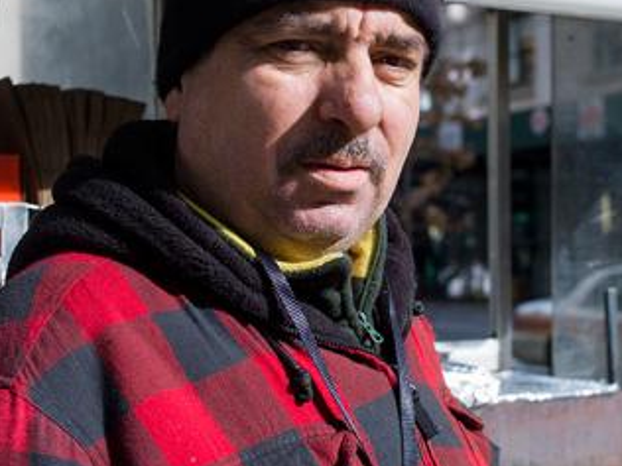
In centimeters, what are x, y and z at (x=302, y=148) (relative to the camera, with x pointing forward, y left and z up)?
(122, 1, 8)

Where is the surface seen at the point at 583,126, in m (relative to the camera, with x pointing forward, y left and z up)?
(3.85, -0.85, 0.33)

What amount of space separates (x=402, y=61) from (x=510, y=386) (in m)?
1.45

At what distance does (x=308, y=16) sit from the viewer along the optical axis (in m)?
1.21

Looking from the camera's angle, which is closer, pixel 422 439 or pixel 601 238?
pixel 422 439

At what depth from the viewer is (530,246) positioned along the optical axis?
2171cm

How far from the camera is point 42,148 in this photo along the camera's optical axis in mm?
2110

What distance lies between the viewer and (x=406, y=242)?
1.55 m

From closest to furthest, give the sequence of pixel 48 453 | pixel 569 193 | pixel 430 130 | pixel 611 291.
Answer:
pixel 48 453, pixel 611 291, pixel 569 193, pixel 430 130

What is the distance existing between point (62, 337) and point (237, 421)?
0.58 ft

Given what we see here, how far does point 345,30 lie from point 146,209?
0.86 ft

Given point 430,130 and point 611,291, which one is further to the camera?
point 430,130

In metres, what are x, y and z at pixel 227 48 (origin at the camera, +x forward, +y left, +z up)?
(1.24, 0.08, 0.18)

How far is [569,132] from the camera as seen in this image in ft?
12.6

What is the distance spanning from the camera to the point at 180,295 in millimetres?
1185

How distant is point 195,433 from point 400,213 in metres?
0.87

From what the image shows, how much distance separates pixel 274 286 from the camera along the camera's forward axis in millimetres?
1219

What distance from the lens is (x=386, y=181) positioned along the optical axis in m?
1.30

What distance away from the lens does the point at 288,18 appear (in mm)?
1213

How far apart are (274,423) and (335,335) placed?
167mm

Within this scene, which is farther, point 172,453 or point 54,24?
point 54,24

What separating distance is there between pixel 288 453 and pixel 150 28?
7.37ft

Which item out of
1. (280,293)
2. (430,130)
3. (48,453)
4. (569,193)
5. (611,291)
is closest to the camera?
(48,453)
